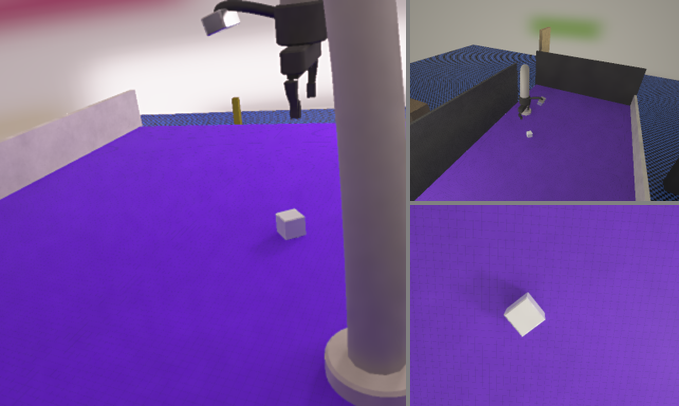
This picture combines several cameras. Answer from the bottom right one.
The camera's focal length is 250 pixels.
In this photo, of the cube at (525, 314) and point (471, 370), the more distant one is point (471, 370).
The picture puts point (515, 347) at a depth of thirty centimetres.
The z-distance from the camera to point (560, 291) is twenty-nine centimetres.
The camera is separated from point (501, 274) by twenty-eight centimetres.
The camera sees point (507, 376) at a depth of thirty-one centimetres.
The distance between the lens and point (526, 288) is twenty-nine centimetres.
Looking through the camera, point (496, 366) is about thirty-one centimetres away.
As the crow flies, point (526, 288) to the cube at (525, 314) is four centimetres.
